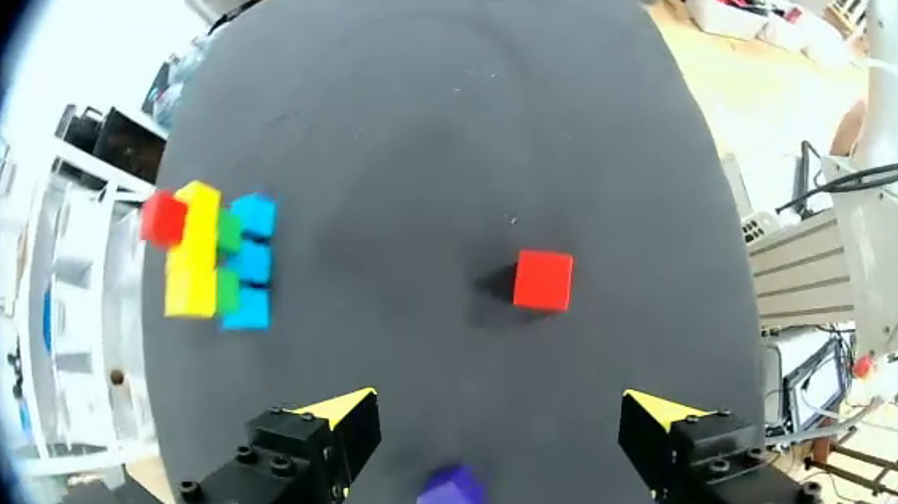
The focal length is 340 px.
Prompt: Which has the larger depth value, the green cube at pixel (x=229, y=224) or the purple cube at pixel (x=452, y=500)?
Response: green cube

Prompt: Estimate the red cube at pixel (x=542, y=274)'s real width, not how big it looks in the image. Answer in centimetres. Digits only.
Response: 3.0

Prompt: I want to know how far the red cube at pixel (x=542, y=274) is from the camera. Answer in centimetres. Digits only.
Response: 18.3

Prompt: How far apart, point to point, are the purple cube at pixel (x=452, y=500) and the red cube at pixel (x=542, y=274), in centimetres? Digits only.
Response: 14.6

